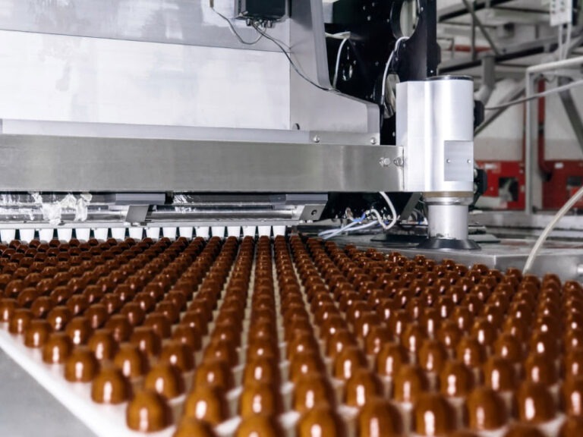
How far into the scene is the black cable near x=291, y=60, counting from the camera? A rough figure will do.
=> I'd estimate 2.5 meters.
Could you estimate how far the white hose near x=392, y=211 is from the camera? A rough figure will do.
=> It's roughly 2.1 meters from the lens.
Confirm or deny: the white hose near x=392, y=211 is wider than 0.02 meters. Answer yes or no.
=> no
Does a 0.2 meters opening suffice to grasp the shiny metal cylinder near x=437, y=133 across its width? Answer yes or no.
=> yes
What is the depth value of the white cable near x=389, y=67? A rough figure will do.
=> Estimated at 2.2 meters.
